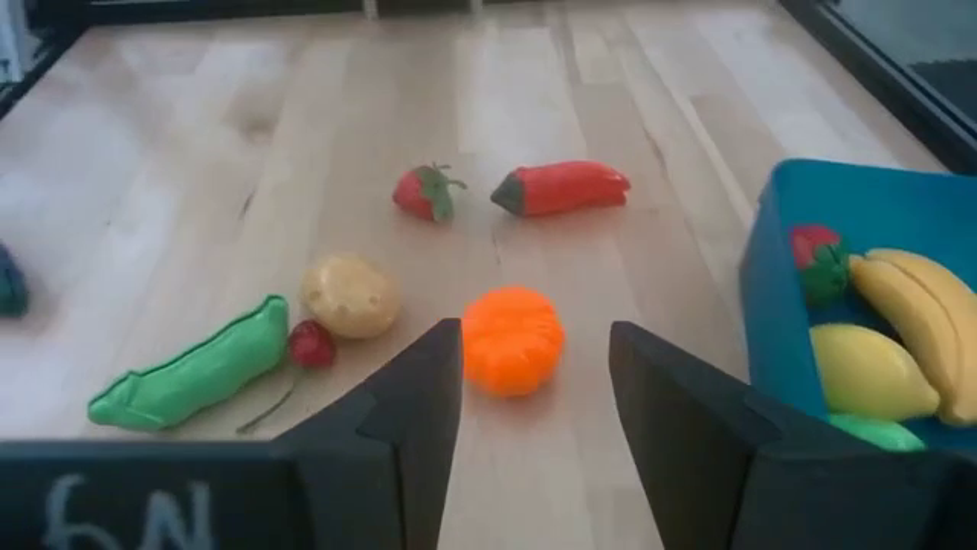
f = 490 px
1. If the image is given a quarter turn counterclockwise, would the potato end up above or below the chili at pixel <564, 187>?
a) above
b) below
b
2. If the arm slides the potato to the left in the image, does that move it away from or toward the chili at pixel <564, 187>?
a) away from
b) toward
a
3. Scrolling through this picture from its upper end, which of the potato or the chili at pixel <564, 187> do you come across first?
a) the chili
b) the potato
a
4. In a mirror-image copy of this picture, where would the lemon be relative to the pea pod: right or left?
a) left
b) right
a
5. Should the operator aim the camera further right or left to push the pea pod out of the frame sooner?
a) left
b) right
b
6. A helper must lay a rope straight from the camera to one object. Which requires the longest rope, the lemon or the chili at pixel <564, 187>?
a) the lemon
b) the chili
b
